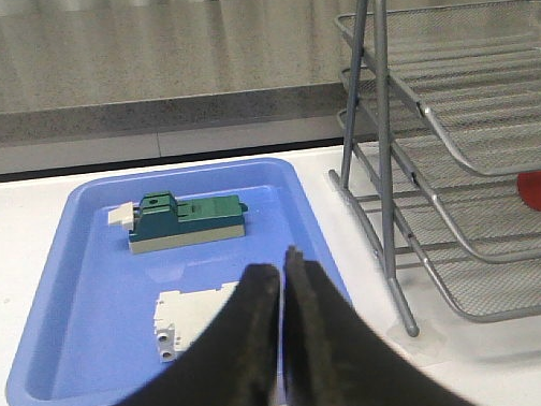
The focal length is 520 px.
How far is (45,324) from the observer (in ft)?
1.46

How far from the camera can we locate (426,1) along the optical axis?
108.0 cm

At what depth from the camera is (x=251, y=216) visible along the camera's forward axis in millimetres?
596

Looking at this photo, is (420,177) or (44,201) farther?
(44,201)

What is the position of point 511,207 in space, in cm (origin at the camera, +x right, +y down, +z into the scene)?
(25.5, 0.5, 55.6)

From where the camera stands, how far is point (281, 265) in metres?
0.51

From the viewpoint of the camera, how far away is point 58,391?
41.1 cm

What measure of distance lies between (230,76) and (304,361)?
2.229 feet

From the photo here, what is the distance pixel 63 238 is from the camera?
54.1 cm

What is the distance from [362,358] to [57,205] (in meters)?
0.63

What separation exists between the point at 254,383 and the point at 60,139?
2.217 feet

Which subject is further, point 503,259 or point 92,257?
point 92,257

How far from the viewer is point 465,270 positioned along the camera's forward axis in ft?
1.59

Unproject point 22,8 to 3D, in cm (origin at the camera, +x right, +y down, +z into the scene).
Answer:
(-55.8, -43.8, 118.2)

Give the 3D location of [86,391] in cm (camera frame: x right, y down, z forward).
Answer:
(-13.9, 14.2, 41.2)

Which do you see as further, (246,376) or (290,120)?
(290,120)

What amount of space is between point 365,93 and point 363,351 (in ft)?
1.61

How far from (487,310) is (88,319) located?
1.092 ft

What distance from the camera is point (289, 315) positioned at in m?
0.11

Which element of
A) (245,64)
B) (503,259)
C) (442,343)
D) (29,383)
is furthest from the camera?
(245,64)

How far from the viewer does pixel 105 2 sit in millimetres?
1199

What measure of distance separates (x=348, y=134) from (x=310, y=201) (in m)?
0.10

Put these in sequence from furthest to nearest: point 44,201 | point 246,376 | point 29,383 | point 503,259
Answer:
point 44,201
point 29,383
point 503,259
point 246,376
